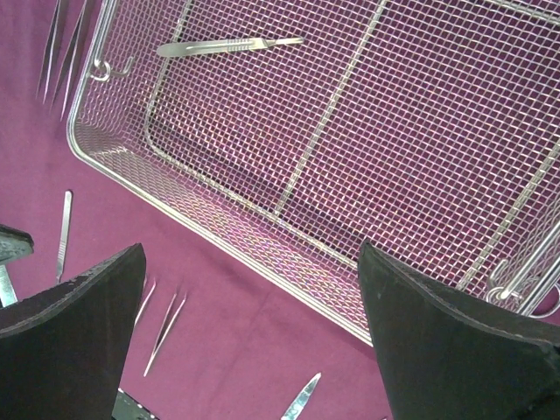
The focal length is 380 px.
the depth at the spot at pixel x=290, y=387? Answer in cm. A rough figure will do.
Approximately 34 cm.

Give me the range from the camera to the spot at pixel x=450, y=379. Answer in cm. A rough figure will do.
8 cm.

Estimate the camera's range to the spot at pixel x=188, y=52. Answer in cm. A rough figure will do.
It's roughly 33 cm from the lens.

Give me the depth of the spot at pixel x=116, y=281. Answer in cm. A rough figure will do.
11 cm, roughly.

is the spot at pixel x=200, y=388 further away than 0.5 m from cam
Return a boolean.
false

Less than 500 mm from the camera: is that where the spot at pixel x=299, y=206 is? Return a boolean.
true

